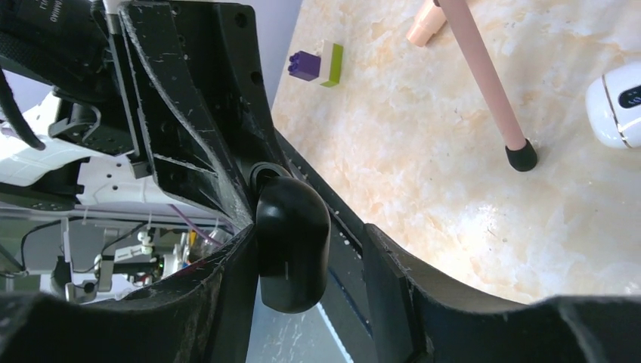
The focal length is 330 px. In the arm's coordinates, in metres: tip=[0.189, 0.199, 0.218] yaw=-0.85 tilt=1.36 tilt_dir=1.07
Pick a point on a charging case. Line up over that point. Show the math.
Charging case: pixel (613, 94)
Going straight down, the gripper lands at: (538, 251)
Error right in the image ~ 0.075 m
Error up in the image ~ 0.091 m
Image right, in the arm's axes = (cos(yaw), sin(yaw)) = (cos(-0.85), sin(-0.85)) = (0.660, -0.751)
Image up, in the arm's axes = (-sin(yaw), cos(yaw)) = (0.751, 0.660)
Move = error right * image right + error up * image up = 0.075 * (0.660, -0.751) + 0.091 * (0.751, 0.660) = (0.118, 0.004) m
Target = tip + move = (0.189, 0.199) + (0.118, 0.004) = (0.307, 0.203) m
Length of the move = sqrt(0.118**2 + 0.004**2) = 0.118 m
Lined up already (within 0.02 m)? 0.118 >= 0.02, so no
